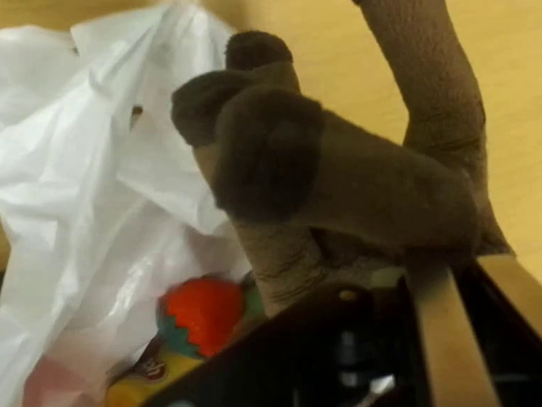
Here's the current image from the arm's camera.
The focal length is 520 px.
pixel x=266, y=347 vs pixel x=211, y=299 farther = Pixel x=211, y=299
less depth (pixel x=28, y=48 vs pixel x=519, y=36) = Pixel x=28, y=48
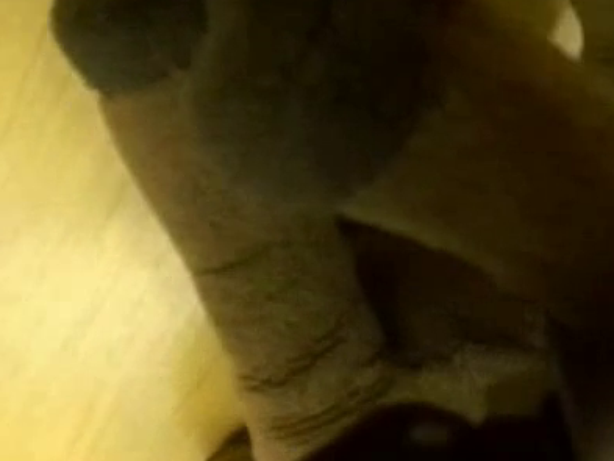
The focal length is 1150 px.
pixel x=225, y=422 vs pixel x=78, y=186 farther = Pixel x=225, y=422
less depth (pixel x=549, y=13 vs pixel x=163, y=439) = Pixel x=549, y=13
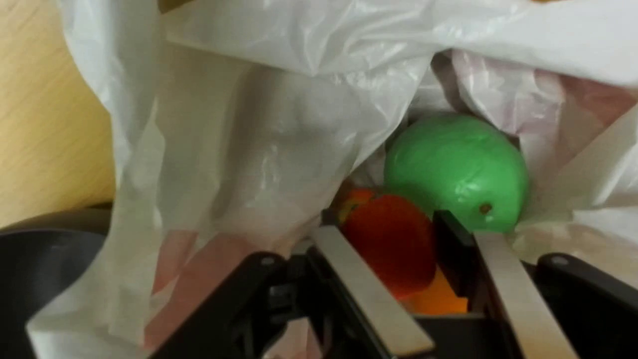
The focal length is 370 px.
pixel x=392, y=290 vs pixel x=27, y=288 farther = Pixel x=27, y=288
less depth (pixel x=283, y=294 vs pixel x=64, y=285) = Pixel x=283, y=294
